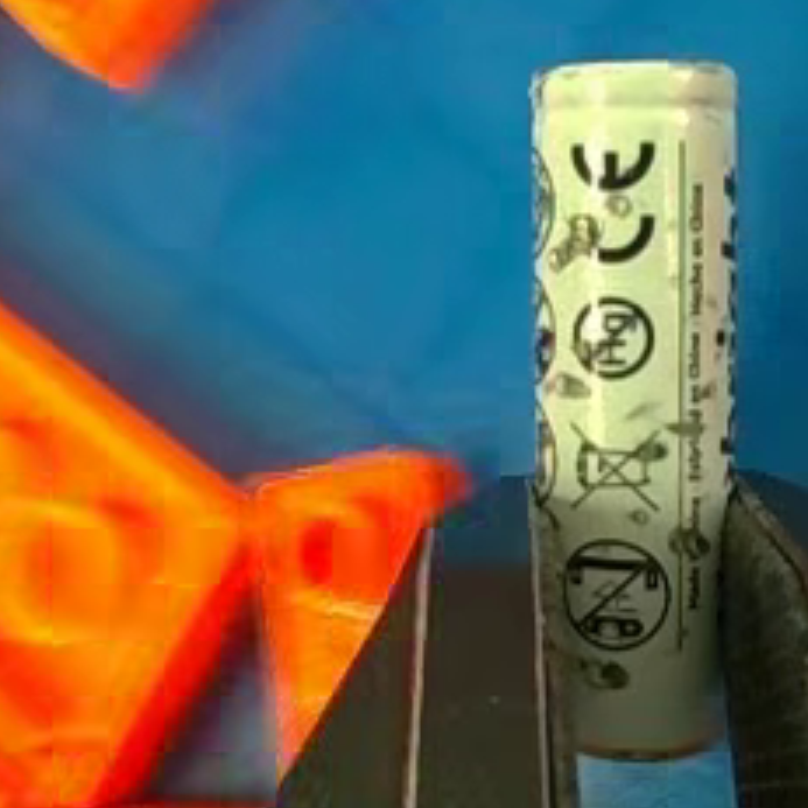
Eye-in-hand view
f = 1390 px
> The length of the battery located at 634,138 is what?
4.6 centimetres
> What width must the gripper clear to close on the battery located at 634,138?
1.3 centimetres
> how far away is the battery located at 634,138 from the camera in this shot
8.8 centimetres
